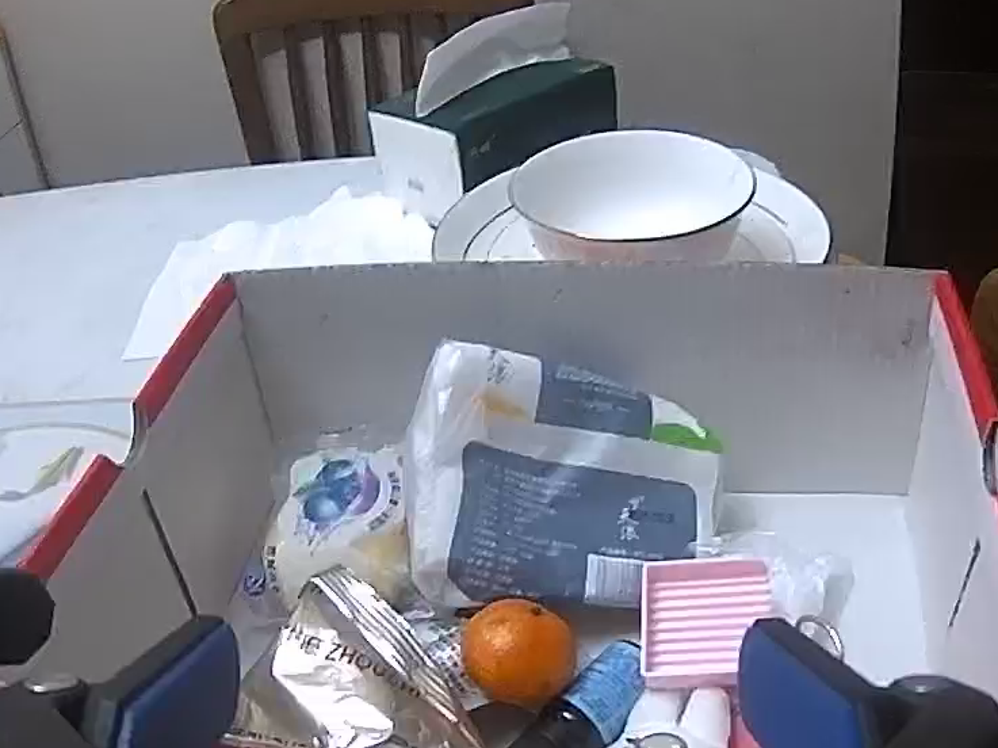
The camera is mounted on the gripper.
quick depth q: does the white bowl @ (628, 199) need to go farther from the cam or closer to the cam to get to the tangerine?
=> closer
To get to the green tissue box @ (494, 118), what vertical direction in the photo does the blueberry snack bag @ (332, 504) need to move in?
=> up
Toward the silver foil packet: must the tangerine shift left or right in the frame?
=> left
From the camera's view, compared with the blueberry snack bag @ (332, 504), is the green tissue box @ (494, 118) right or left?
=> right
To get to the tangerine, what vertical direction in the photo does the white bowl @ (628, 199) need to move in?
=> down
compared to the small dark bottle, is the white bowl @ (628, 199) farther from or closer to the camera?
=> farther
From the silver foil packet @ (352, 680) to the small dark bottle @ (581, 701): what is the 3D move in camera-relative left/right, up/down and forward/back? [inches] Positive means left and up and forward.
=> -2.7, -0.5, 0.8
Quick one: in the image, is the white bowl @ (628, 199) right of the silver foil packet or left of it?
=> right
